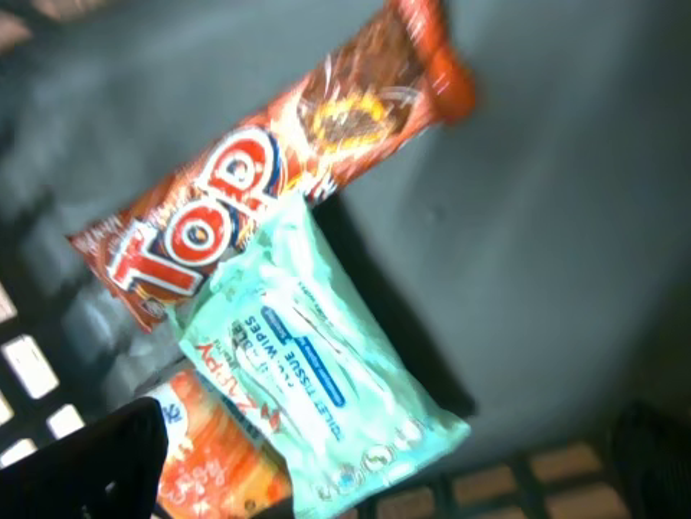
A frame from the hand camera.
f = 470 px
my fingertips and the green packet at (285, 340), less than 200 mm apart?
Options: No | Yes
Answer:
Yes
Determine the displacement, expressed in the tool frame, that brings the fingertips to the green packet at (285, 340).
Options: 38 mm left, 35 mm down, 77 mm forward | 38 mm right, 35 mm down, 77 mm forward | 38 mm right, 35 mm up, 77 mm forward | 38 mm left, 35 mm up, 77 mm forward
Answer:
38 mm left, 35 mm down, 77 mm forward
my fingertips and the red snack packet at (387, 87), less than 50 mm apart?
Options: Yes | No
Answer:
No
